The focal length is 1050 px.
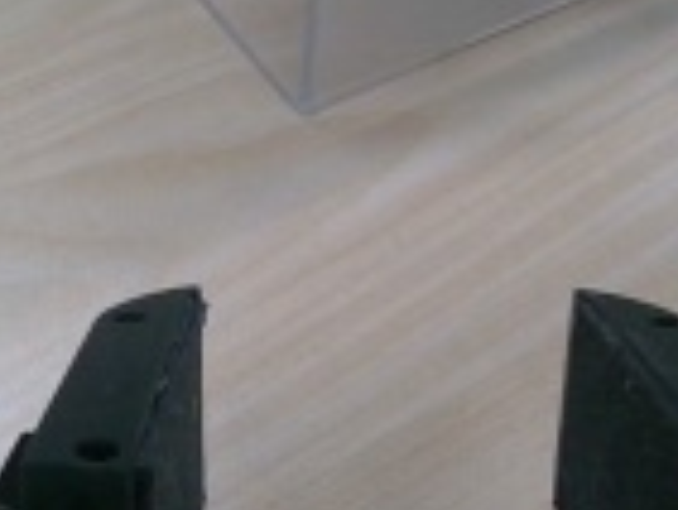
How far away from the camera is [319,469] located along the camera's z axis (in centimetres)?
15.6

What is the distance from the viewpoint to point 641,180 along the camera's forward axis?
19.8 centimetres

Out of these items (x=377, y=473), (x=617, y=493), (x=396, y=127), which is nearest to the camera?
(x=617, y=493)

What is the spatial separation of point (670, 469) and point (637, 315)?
0.075ft

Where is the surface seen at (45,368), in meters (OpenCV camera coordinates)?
(-0.046, 0.018, 0.162)

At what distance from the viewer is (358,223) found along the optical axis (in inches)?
7.31

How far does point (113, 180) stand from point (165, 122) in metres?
0.017

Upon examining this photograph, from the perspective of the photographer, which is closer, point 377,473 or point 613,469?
point 613,469

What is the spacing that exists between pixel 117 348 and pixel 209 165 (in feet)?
0.322

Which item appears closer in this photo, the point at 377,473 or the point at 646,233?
the point at 377,473

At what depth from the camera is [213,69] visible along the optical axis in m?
0.206

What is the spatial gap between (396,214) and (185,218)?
1.47 inches

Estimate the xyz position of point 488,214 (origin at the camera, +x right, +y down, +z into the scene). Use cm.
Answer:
(2.7, -0.7, 19.0)

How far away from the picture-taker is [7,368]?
161 mm

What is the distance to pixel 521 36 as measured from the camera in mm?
220

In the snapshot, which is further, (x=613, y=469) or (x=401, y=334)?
(x=401, y=334)

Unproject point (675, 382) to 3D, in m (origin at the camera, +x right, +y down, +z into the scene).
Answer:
(0.029, 0.011, 0.089)

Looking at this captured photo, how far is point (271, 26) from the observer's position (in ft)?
0.704

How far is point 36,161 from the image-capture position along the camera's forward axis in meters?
0.188

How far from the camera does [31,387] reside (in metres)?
0.160

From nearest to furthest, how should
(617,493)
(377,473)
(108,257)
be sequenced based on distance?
(617,493) → (377,473) → (108,257)

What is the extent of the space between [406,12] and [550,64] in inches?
1.48

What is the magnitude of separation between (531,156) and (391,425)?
65 mm
